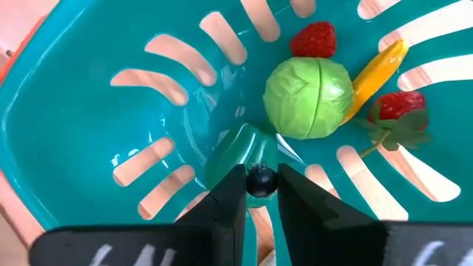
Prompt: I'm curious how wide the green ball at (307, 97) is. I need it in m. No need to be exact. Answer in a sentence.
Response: It's about 0.05 metres across.

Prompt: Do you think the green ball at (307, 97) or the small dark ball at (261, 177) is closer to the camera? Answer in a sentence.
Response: I'd say the small dark ball.

